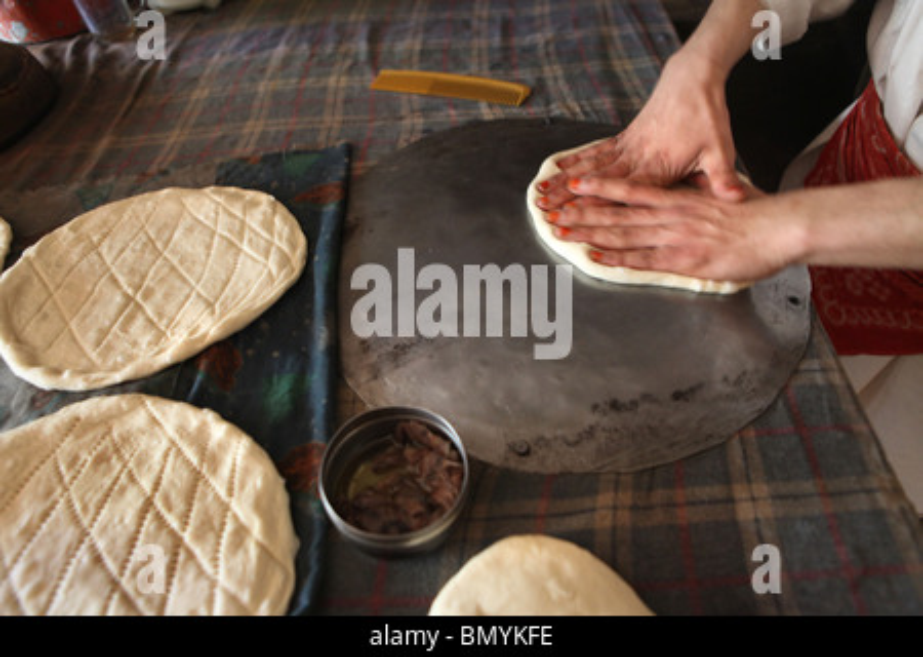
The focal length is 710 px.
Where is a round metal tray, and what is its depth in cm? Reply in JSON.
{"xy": [618, 329], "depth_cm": 56.2}
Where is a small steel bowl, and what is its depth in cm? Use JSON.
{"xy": [362, 450], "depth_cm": 48.8}
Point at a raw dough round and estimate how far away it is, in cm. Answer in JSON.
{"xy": [536, 584], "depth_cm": 42.1}
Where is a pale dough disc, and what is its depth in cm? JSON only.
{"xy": [583, 249], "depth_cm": 60.0}
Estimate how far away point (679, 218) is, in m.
0.587
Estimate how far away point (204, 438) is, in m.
0.512
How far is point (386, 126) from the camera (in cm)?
78.8
